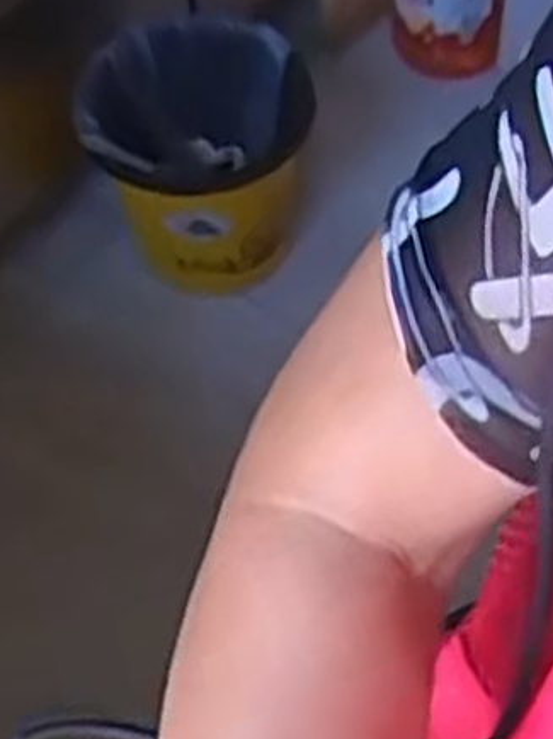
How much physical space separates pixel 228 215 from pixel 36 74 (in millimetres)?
282

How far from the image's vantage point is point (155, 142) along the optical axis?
1.550 meters

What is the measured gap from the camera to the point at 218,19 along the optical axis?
158.0cm

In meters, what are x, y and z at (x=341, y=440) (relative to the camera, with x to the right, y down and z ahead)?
(0.016, 0.017, 0.313)

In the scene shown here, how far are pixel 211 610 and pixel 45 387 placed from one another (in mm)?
1293

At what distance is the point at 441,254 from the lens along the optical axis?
29.1 cm

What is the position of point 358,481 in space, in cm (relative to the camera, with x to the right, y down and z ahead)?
(2.0, 2.7, 31.7)

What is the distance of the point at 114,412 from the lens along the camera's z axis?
1624 millimetres

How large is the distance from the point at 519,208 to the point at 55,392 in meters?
1.364

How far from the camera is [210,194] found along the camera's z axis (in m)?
1.408

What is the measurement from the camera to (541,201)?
0.882ft

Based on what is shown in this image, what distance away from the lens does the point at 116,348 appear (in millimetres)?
1633

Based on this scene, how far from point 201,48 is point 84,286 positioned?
322mm

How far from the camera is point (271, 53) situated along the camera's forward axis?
156.6cm

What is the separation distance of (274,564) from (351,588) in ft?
0.065

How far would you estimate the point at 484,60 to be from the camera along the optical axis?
1.808m

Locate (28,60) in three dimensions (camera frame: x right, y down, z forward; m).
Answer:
(-0.280, -0.350, 1.492)

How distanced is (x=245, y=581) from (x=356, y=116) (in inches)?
66.67
